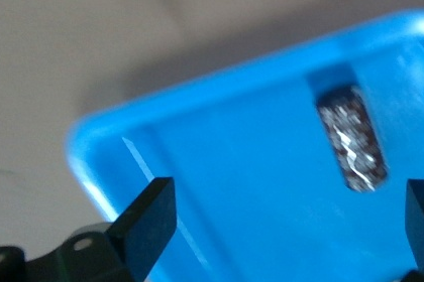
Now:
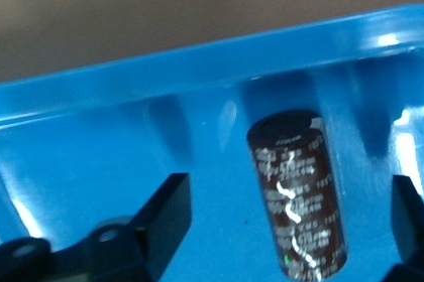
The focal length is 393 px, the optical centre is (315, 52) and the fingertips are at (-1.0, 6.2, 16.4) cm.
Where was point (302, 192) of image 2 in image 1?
[352, 133]
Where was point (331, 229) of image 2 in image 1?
[375, 157]
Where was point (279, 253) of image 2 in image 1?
[343, 173]
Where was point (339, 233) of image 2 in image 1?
[380, 158]
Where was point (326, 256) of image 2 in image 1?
[374, 174]
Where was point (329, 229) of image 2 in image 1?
[374, 157]
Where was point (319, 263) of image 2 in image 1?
[370, 179]
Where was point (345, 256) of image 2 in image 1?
[387, 174]
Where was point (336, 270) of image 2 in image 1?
[381, 182]
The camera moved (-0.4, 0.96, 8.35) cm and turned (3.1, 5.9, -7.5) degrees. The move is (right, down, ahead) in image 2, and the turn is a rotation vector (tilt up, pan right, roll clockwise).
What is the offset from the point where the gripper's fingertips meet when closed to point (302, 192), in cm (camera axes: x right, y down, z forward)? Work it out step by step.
In image 1: (352, 133)
Lens distortion: small
Without the rotation = (352, 133) rotated by (-3.1, -5.9, 7.5) degrees = (299, 157)
Shift in y = 157 - 192 = -35 px
Pixels from centre = 157 - 52 = 105 px
Depth = (focal length * move down - pixels from centre * move ahead) / shift = (393 * 0.96 - 105 * 8.35) / (-35) = (377.28 - 876.75) / (-35) = -499.47 / (-35) = 14.3 cm
Right of the camera = (x - centre x) * depth / focal length = (302 - 315) * 14.3 / 393 = -0.5 cm
Down from the camera = (y - centre y) * depth / focal length = (192 - 52) * 14.3 / 393 = 5.1 cm
From the fingertips = (right, down, depth) - fingertips = (-0.5, 5.1, 14.3) - (-1.0, 6.2, 16.4) = (0.5, -1.1, -2.1) cm
Between the fingers? maybe
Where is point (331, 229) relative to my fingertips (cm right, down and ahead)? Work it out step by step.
In image 1: (375, 157)
Lens distortion: small
Without the rotation = (375, 157) rotated by (-3.1, -5.9, 7.5) degrees = (319, 183)
Shift in y = 183 - 229 = -46 px
Pixels from centre = 183 - 52 = 131 px
Depth = (focal length * move down - pixels from centre * move ahead) / shift = (393 * 0.96 - 131 * 8.35) / (-46) = (377.28 - 1093.85) / (-46) = -716.57 / (-46) = 15.6 cm
Right of the camera = (x - centre x) * depth / focal length = (331 - 315) * 15.6 / 393 = 0.6 cm
Down from the camera = (y - centre y) * depth / focal length = (229 - 52) * 15.6 / 393 = 7.0 cm
From the fingertips = (right, down, depth) - fingertips = (0.6, 7.0, 15.6) - (-1.0, 6.2, 16.4) = (1.6, 0.8, -0.8) cm
Between the fingers? yes
